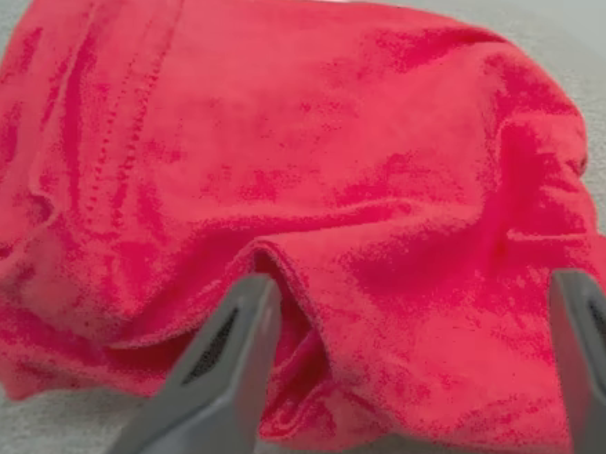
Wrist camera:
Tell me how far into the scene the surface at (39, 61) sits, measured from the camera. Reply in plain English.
From where the picture was taken, the surface at (39, 61) is about 170 millimetres away.

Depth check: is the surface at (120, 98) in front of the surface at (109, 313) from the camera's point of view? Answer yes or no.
No.

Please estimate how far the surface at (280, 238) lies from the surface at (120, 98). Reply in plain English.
A string stretched from the surface at (280, 238) to the surface at (120, 98) would measure 57 millimetres.

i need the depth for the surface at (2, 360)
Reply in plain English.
The camera is separated from the surface at (2, 360) by 144 millimetres.

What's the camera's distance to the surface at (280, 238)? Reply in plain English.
The surface at (280, 238) lies at roughly 138 millimetres from the camera.

